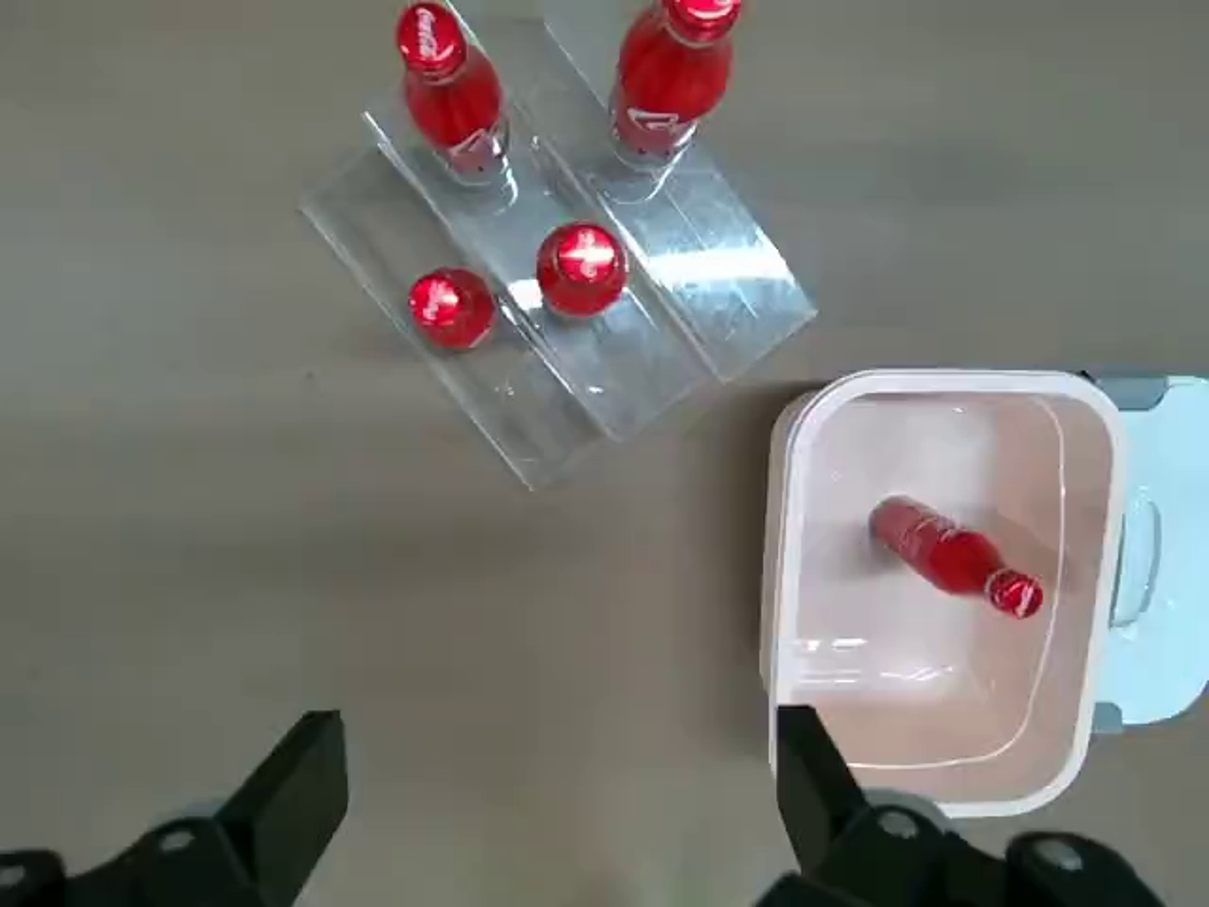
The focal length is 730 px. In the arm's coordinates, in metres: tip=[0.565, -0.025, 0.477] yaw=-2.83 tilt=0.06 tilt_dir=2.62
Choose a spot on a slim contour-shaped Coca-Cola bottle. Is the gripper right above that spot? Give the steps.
Slim contour-shaped Coca-Cola bottle: pixel (673, 67)
Going straight down, the gripper lands at: (577, 434)
Error right in the picture: about 0.046 m
Error up in the picture: about 0.191 m
Picture right, in the arm's axes = (cos(yaw), sin(yaw)) = (cos(-2.83), sin(-2.83)) = (-0.952, -0.307)
Picture up, in the arm's axes = (-sin(yaw), cos(yaw)) = (0.307, -0.952)
Move = error right * picture right + error up * picture up = 0.046 * (-0.952, -0.307) + 0.191 * (0.307, -0.952) = (0.015, -0.196) m
New position = tip + move = (0.565, -0.025) + (0.015, -0.196) = (0.580, -0.221) m
Length of the move = sqrt(0.015^2 + (-0.196)^2) = 0.197 m
Lined up (within 0.02 m)? 0.197 >= 0.02, so no
